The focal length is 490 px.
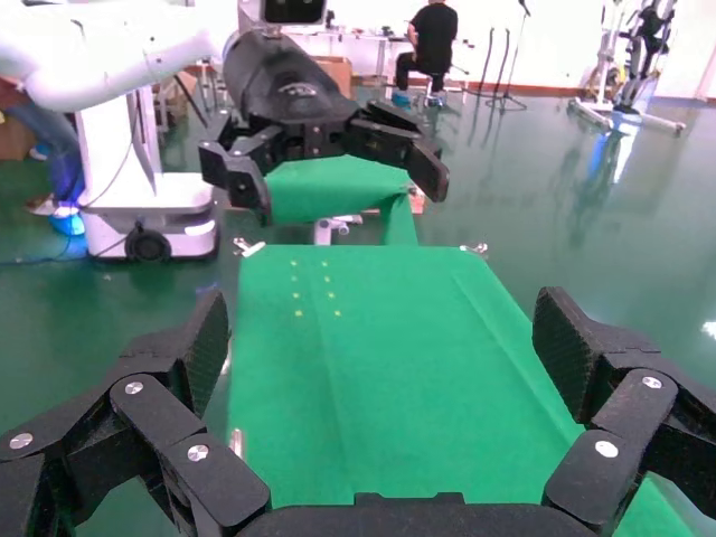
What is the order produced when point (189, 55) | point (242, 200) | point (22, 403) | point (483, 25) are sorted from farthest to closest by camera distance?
point (483, 25) > point (22, 403) > point (189, 55) > point (242, 200)

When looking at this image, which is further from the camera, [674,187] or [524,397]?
[674,187]

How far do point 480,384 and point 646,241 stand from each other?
2226 millimetres

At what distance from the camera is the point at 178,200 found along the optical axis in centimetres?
208.9

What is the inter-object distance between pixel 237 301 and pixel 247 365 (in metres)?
0.202

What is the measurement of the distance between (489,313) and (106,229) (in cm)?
174.3

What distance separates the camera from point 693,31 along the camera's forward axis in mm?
5410

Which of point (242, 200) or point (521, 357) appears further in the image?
point (521, 357)

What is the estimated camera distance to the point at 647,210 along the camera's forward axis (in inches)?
114.57

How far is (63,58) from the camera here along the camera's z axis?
522 millimetres

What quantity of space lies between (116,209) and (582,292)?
6.667 feet

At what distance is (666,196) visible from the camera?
3.122 meters

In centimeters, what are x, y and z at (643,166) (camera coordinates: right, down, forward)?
(209.6, -75.1, 359.4)

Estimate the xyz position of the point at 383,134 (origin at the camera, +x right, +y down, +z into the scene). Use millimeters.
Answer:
(16, -86, 317)

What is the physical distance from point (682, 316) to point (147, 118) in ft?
7.831

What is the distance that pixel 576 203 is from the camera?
2973 millimetres

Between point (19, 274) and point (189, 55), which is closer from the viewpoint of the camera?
point (189, 55)

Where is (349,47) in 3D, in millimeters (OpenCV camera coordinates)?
(-86, -2208, 4884)

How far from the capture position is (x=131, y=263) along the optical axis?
6.923 feet

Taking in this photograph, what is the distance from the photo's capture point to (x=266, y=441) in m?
0.713

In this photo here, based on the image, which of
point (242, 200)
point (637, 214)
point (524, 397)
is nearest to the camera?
point (242, 200)

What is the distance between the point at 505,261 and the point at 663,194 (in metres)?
1.549

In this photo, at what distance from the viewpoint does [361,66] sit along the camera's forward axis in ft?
16.358
